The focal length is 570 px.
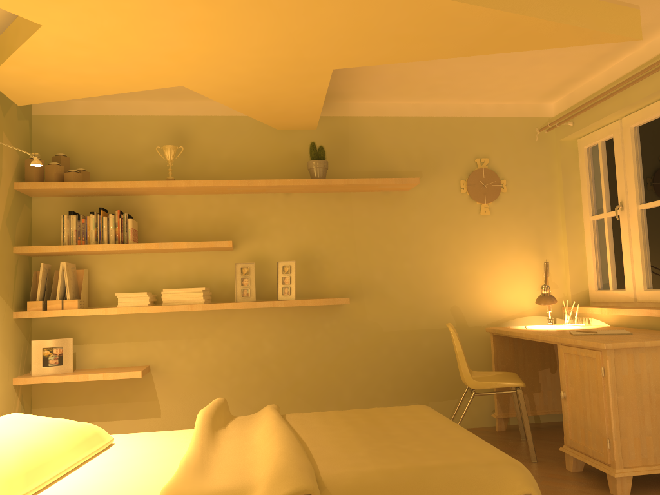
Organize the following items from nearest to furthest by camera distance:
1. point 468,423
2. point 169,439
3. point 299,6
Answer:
point 299,6, point 169,439, point 468,423

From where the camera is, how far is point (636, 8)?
2930 millimetres

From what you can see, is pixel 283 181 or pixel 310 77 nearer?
pixel 310 77

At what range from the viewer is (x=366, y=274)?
13.5ft

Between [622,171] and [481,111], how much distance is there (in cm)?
110

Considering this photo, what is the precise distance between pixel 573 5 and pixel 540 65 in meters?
1.11

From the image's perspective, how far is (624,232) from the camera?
12.5 feet

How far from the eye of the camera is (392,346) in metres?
4.10

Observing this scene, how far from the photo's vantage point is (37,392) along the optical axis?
374 cm

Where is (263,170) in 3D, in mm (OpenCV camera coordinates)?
(-471, -549, 4077)

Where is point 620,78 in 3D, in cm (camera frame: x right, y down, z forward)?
(184, -107, 363)

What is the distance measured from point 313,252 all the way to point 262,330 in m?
0.66

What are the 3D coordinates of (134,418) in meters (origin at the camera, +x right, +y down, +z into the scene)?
(-1.30, 1.14, 3.81)

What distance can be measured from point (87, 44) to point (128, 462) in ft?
5.87

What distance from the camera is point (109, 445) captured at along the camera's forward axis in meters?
2.51

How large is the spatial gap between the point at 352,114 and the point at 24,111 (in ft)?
7.28

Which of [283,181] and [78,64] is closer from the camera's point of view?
[78,64]

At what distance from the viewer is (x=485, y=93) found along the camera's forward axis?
163 inches

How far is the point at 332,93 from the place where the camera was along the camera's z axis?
3.99 metres

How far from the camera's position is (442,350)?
4143 mm

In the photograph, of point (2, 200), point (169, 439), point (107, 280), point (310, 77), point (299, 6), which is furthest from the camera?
point (107, 280)

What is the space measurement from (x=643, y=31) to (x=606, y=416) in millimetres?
2119

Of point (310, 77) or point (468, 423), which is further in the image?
point (468, 423)
